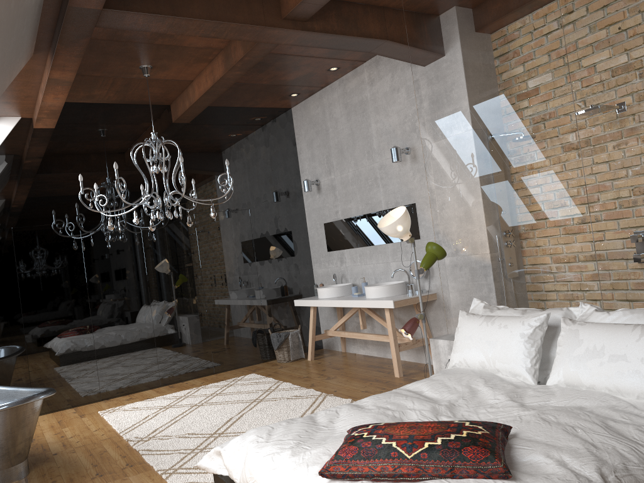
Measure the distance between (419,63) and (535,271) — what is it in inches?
77.1

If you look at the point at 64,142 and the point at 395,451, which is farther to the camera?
the point at 64,142

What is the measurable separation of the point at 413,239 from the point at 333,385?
1.93 meters

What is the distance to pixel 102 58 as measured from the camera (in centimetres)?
517

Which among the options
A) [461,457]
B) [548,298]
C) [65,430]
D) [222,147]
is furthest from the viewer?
[222,147]

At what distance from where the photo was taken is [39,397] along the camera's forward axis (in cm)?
381

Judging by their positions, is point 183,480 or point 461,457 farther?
point 183,480

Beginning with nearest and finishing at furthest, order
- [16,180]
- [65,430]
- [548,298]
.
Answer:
[548,298] < [65,430] < [16,180]

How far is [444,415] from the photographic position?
2920 mm

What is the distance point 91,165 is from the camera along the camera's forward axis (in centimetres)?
634

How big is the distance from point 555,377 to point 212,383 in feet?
14.0

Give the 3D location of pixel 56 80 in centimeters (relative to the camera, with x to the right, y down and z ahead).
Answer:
(-228, -138, 478)

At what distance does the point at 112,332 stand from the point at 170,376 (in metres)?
0.86

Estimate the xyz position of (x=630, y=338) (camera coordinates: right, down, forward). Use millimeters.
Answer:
(1537, 481, 2778)

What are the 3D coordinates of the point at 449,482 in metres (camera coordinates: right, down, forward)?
(0.46, 0.87, 2.02)

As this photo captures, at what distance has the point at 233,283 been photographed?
709 centimetres

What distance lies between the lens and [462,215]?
4381mm

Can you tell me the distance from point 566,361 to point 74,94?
5493mm

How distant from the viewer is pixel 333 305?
628 centimetres

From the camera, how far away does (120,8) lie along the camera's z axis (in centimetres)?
369

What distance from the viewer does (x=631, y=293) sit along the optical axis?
10.8 feet

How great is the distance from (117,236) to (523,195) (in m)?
4.54

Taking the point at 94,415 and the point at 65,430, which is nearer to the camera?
the point at 65,430
